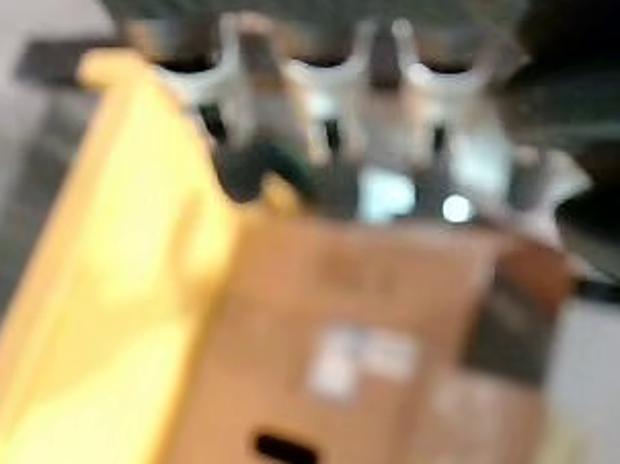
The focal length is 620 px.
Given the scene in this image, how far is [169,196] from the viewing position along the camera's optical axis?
1.843 ft

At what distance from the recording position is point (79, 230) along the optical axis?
0.51 meters

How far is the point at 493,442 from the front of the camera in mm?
424

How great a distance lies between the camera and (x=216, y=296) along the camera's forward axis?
23.74 inches

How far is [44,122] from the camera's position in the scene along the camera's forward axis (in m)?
0.67

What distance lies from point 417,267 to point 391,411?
0.12 m

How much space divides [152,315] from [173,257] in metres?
0.05

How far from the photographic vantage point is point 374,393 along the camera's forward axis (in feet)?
1.59

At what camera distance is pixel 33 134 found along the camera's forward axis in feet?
2.18

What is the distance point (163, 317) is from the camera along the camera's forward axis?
0.57 m

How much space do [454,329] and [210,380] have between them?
0.778 ft

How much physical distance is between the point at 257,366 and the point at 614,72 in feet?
1.71

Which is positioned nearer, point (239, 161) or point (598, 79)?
point (598, 79)

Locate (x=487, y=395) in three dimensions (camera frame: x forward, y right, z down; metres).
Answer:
(0.440, 0.133, 0.121)

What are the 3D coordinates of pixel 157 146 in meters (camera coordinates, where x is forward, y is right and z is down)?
(0.551, -0.126, -0.067)

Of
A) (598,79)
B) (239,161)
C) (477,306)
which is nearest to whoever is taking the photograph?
(598,79)

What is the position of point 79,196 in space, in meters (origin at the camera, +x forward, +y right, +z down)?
(0.533, -0.185, -0.026)

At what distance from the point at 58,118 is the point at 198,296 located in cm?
24.1

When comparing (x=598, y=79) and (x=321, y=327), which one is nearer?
(x=598, y=79)

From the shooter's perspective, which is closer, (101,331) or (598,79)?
(598,79)

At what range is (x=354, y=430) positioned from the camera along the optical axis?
48.2 cm

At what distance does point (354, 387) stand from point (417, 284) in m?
0.10

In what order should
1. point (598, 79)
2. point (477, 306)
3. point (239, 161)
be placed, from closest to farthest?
point (598, 79), point (239, 161), point (477, 306)
